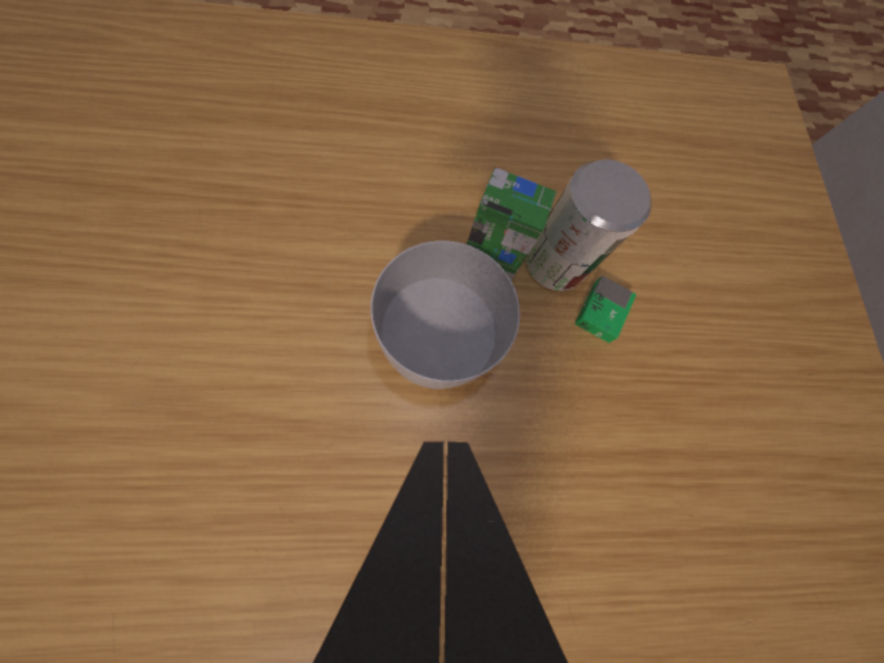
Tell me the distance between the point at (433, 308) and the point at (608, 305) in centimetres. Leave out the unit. 17.2
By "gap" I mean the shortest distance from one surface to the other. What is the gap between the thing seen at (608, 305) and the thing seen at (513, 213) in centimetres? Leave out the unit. 7.7
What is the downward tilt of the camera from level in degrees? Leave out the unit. 72
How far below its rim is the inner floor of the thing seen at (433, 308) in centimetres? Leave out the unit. 6.2
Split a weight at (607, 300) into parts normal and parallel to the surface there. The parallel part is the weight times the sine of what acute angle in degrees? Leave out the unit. 0
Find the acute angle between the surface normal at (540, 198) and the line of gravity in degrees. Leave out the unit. 0
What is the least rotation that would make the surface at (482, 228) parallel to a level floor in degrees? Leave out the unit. 90
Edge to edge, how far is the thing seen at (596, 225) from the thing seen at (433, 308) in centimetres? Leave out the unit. 5.5
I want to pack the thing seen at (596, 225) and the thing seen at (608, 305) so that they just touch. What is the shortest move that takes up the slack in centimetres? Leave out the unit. 1.2
